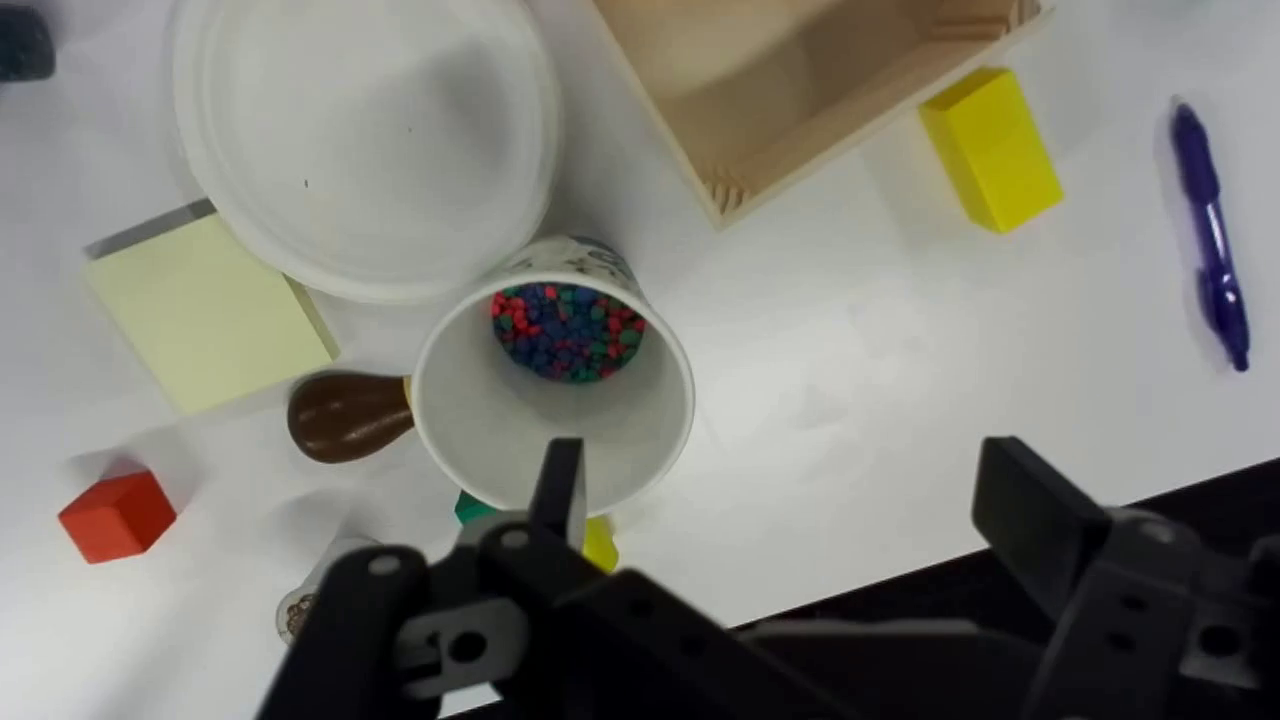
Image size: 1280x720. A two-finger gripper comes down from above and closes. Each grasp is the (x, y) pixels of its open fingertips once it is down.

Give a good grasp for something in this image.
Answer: [[111, 460], [175, 536]]

